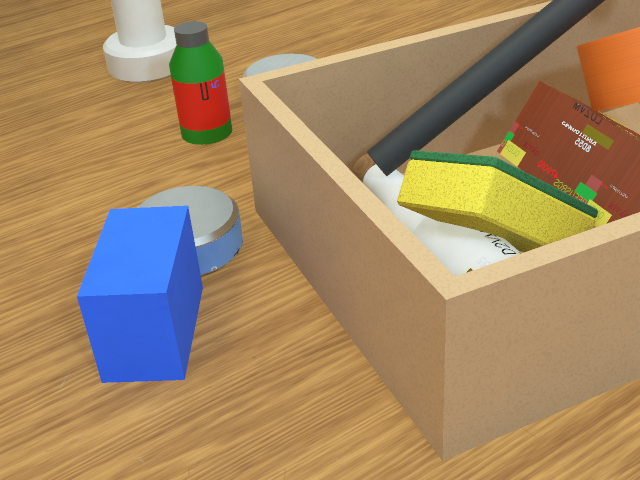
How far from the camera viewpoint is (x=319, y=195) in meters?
0.572

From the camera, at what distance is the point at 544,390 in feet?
1.691

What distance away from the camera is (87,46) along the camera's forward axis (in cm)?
105.2

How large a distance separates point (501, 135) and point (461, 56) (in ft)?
0.319

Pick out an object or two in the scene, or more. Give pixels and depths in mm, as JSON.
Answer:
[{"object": "bottle", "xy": [199, 86], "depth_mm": 801}, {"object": "sponge", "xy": [492, 199], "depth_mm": 524}]

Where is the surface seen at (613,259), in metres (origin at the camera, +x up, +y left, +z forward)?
(-0.011, -0.159, 0.479)

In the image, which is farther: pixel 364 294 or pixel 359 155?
pixel 359 155

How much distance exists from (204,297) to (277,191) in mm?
95

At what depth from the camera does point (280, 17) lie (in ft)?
3.566

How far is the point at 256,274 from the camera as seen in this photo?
66.5 cm

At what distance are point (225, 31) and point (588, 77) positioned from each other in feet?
1.795

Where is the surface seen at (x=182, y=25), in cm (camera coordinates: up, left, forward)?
(19.4, 12.4, 79.9)

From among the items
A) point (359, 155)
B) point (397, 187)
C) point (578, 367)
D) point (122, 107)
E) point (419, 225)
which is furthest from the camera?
point (122, 107)

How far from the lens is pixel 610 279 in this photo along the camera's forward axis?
0.487 meters

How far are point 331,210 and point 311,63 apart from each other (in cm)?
16.9

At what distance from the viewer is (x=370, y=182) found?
0.686 m

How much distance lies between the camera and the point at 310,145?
576mm

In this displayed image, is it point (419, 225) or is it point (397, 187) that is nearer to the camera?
point (419, 225)
